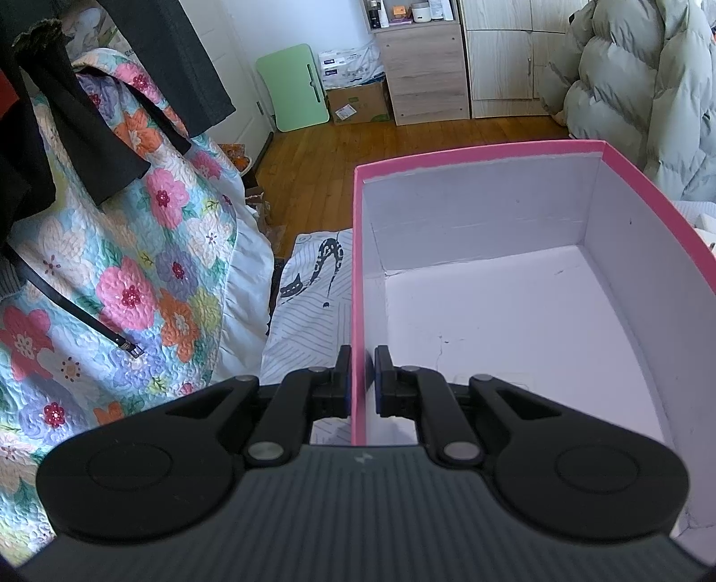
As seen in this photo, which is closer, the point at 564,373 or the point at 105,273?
the point at 564,373

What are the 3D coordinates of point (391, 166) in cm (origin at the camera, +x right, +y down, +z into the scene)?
(2.1, -7.5, 21.9)

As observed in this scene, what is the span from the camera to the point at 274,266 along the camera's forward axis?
108.9cm

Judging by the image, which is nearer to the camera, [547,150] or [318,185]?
[547,150]

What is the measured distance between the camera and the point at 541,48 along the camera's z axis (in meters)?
1.316

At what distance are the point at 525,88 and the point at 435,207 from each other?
1889 mm

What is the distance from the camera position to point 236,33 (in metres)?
1.643

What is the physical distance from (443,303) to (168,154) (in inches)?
33.35

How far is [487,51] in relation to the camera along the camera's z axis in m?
1.410

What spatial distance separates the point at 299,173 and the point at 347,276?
1590 millimetres

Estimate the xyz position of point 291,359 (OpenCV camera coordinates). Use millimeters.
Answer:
(-56, 66, 257)

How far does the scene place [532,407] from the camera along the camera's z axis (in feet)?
0.236

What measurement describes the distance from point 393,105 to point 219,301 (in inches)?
59.35

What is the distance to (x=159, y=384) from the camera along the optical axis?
0.659 m

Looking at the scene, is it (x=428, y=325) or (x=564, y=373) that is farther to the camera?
(x=428, y=325)

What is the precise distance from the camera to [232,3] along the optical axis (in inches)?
57.62

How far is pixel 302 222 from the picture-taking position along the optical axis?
1459 millimetres

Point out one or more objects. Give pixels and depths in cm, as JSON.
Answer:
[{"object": "empty pink box", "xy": [358, 269], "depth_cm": 16.3}]
